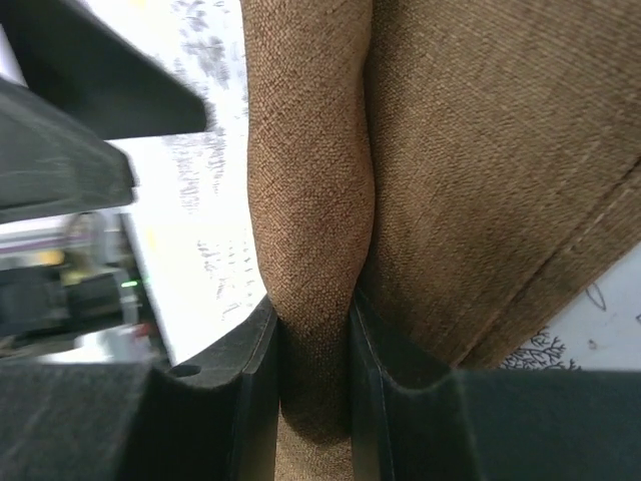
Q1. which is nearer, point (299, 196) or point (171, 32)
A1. point (299, 196)

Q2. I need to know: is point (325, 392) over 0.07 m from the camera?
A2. Yes.

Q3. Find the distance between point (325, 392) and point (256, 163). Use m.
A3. 0.068

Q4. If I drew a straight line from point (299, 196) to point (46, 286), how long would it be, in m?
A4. 0.381

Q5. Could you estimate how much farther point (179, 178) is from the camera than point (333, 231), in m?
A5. 0.188

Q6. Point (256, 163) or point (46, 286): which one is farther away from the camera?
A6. point (46, 286)

